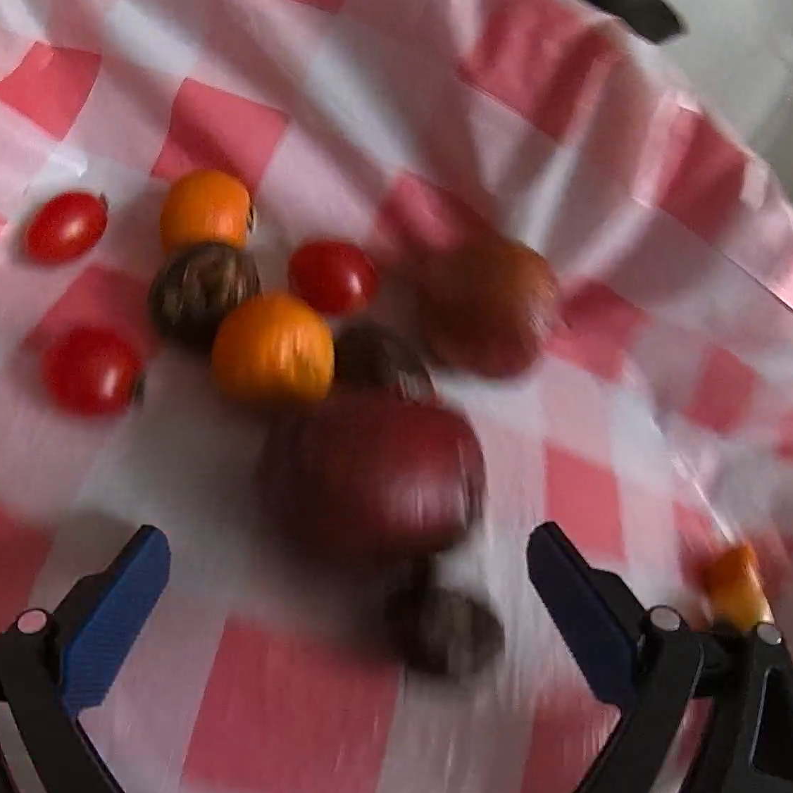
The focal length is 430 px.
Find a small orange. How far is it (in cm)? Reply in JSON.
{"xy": [275, 355], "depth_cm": 12.8}
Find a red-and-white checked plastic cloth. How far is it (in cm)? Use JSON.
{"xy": [392, 97], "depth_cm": 15.0}
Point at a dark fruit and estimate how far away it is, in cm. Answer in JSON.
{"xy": [208, 279], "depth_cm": 14.0}
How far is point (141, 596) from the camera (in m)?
0.088
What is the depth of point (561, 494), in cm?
18.0
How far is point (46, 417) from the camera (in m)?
0.123
